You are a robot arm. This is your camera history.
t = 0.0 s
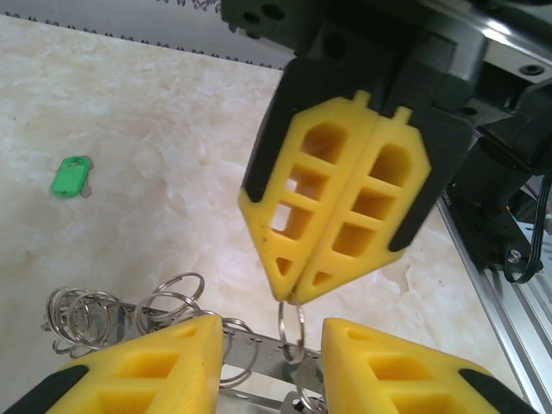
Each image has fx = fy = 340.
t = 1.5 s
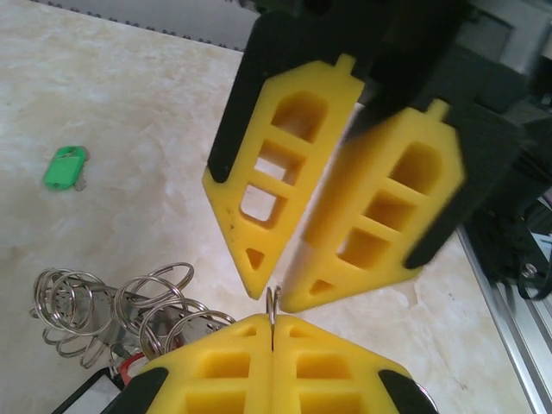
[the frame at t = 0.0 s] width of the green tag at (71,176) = 0.03 m
